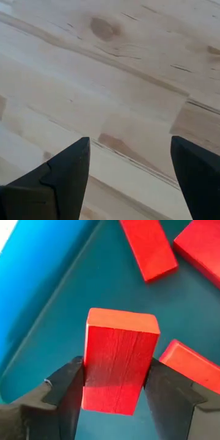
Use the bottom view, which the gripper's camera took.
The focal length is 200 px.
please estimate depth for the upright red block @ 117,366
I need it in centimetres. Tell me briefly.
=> From where the picture was taken, the upright red block @ 117,366 is about 9.4 centimetres away.
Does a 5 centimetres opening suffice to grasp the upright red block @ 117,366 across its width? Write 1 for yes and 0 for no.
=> 1
